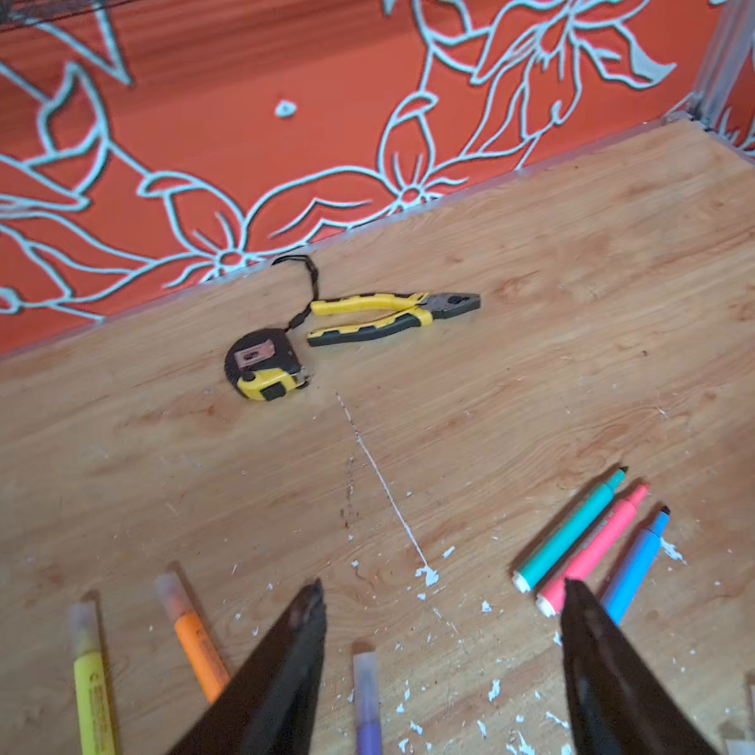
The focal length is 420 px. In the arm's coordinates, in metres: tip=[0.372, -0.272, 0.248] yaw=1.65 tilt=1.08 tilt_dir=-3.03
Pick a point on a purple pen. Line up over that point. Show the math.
Purple pen: pixel (369, 706)
Spot straight below the gripper: (454, 657)
Error right in the picture ≈ -0.056 m
Error up in the picture ≈ -0.025 m
Picture right, in the arm's axes = (cos(yaw), sin(yaw)) = (cos(1.65), sin(1.65)) = (-0.079, 0.997)
Picture up, in the arm's axes = (-sin(yaw), cos(yaw)) = (-0.997, -0.079)
Move = error right × picture right + error up × picture up = -0.056 × (-0.079, 0.997) + (-0.025) × (-0.997, -0.079) = (0.029, -0.054) m
New position = tip + move = (0.372, -0.272) + (0.029, -0.054) = (0.401, -0.326) m
Distance to move = √(0.029² + (-0.054)²) = 0.061 m
Lined up before the move (within 0.02 m)? 0.061 ≥ 0.02, so no
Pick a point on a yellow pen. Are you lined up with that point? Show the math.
Yellow pen: pixel (91, 693)
Spot straight below the gripper: (454, 657)
Error right in the picture ≈ -0.241 m
Error up in the picture ≈ -0.016 m
Picture right, in the arm's axes = (cos(yaw), sin(yaw)) = (cos(1.65), sin(1.65)) = (-0.079, 0.997)
Picture up, in the arm's axes = (-sin(yaw), cos(yaw)) = (-0.997, -0.079)
Move = error right × picture right + error up × picture up = -0.241 × (-0.079, 0.997) + (-0.016) × (-0.997, -0.079) = (0.035, -0.239) m
New position = tip + move = (0.372, -0.272) + (0.035, -0.239) = (0.407, -0.511) m
Distance to move = √(0.035² + (-0.239)²) = 0.242 m
Lined up (within 0.02 m)? 0.242 ≥ 0.02, so no
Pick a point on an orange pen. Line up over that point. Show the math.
Orange pen: pixel (195, 643)
Spot straight below the gripper: (454, 657)
Error right in the picture ≈ -0.178 m
Error up in the picture ≈ 0.009 m
Picture right, in the arm's axes = (cos(yaw), sin(yaw)) = (cos(1.65), sin(1.65)) = (-0.079, 0.997)
Picture up, in the arm's axes = (-sin(yaw), cos(yaw)) = (-0.997, -0.079)
Move = error right × picture right + error up × picture up = -0.178 × (-0.079, 0.997) + 0.009 × (-0.997, -0.079) = (0.005, -0.178) m
New position = tip + move = (0.372, -0.272) + (0.005, -0.178) = (0.377, -0.450) m
Distance to move = √(0.005² + (-0.178)²) = 0.178 m
Lined up before the move (within 0.02 m)? 0.178 ≥ 0.02, so no
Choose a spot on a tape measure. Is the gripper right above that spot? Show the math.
Tape measure: pixel (265, 366)
Spot straight below the gripper: (454, 657)
Error right in the picture ≈ -0.162 m
Error up in the picture ≈ 0.207 m
Picture right, in the arm's axes = (cos(yaw), sin(yaw)) = (cos(1.65), sin(1.65)) = (-0.079, 0.997)
Picture up, in the arm's axes = (-sin(yaw), cos(yaw)) = (-0.997, -0.079)
Move = error right × picture right + error up × picture up = -0.162 × (-0.079, 0.997) + 0.207 × (-0.997, -0.079) = (-0.194, -0.178) m
New position = tip + move = (0.372, -0.272) + (-0.194, -0.178) = (0.178, -0.450) m
Distance to move = √((-0.194)² + (-0.178)²) = 0.263 m
Lined up (within 0.02 m)? 0.263 ≥ 0.02, so no
